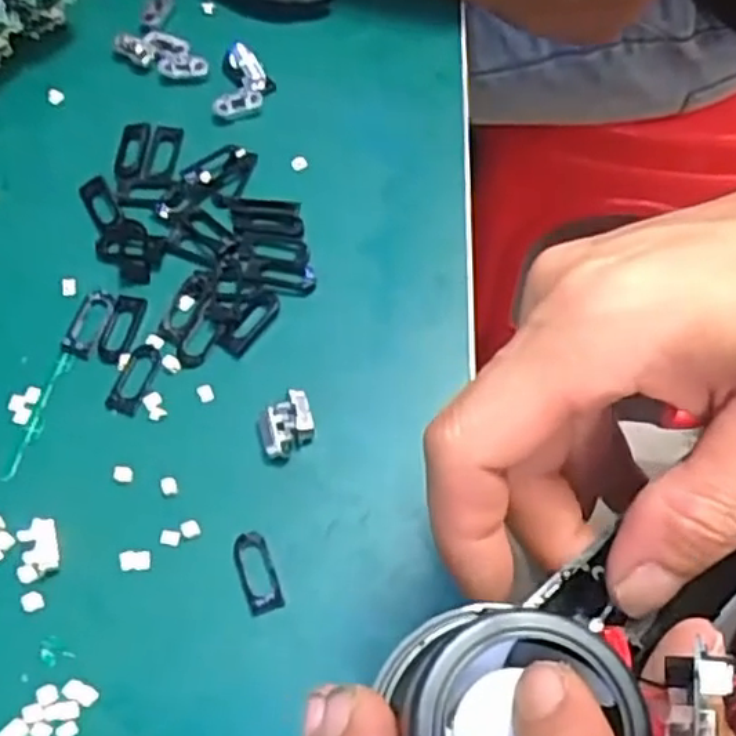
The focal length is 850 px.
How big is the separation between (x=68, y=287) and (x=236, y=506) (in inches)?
4.55

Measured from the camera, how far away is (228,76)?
0.388m

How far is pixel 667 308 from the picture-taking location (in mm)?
173

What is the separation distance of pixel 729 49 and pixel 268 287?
0.481 m

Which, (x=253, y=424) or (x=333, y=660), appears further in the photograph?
(x=253, y=424)

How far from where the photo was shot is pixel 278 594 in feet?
0.949

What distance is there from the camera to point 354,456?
0.314 meters

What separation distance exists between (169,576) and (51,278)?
0.133m

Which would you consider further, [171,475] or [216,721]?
[171,475]

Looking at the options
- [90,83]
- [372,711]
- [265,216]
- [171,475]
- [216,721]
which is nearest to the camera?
[372,711]

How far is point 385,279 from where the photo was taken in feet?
1.128

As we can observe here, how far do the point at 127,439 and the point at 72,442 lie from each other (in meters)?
0.020

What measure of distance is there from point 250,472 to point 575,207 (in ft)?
1.762

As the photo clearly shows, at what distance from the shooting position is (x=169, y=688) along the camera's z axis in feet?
0.919

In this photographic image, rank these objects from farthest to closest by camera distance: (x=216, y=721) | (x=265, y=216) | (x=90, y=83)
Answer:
(x=90, y=83) → (x=265, y=216) → (x=216, y=721)

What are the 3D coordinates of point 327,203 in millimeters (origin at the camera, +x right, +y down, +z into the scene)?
(-16, -68, 362)

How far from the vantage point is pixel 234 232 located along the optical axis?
353 mm

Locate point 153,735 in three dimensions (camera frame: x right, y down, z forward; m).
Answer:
(-0.069, 0.119, 0.274)

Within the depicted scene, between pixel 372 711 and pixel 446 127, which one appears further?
pixel 446 127

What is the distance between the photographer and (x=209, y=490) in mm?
308

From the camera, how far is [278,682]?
0.912 feet

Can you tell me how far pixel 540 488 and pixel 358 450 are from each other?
0.379 feet

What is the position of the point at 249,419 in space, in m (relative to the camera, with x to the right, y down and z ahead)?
(-0.044, 0.019, 0.319)
